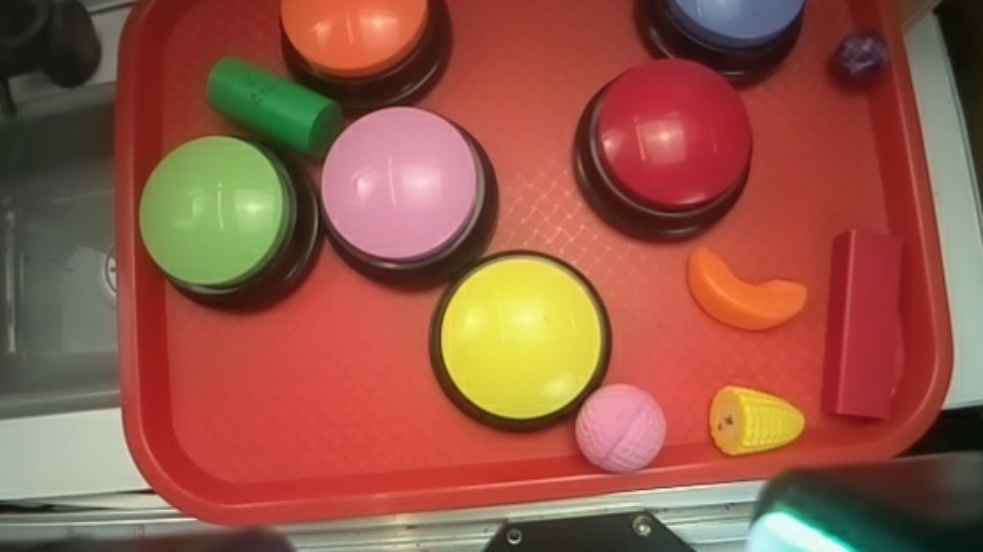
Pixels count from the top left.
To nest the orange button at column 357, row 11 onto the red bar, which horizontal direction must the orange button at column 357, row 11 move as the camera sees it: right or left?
Right
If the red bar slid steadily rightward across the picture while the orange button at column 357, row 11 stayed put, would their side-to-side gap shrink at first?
No
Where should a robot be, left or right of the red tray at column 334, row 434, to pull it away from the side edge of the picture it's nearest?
Right
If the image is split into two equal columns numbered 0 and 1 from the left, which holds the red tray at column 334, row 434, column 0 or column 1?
Column 0
